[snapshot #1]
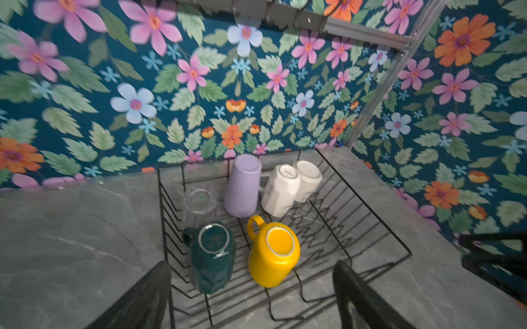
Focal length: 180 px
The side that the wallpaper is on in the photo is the right.
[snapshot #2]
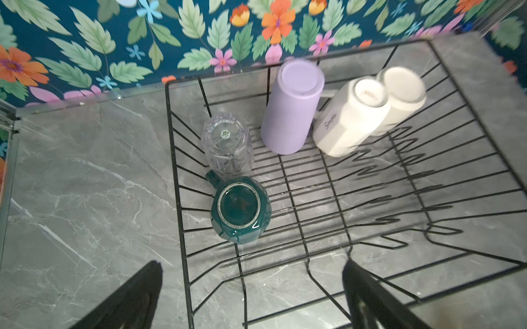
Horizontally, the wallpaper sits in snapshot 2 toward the left.
